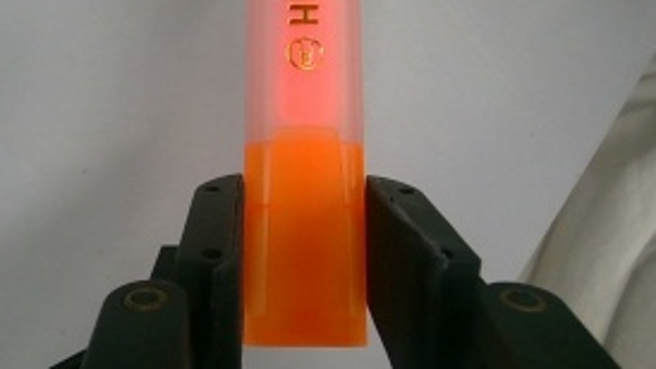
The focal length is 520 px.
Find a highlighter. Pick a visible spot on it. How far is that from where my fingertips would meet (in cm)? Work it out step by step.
Where the fingertips would meet: at (314, 225), depth: about 11.2 cm
Highlighter: at (305, 109), depth: about 9.1 cm
Ahead = object depth - fingertip depth = 9.1 - 11.2 = -2.1 cm
Right of the fingertips: about -0.3 cm
Down from the fingertips: about -2.1 cm
Total distance = sqrt(ahead^2 + right^2 + down^2) = sqrt((-2.1)^2 + (-0.3)^2 + (-2.1)^2) = 3.0 cm
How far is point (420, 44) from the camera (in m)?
0.188
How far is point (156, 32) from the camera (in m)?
0.152
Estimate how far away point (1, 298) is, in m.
0.132
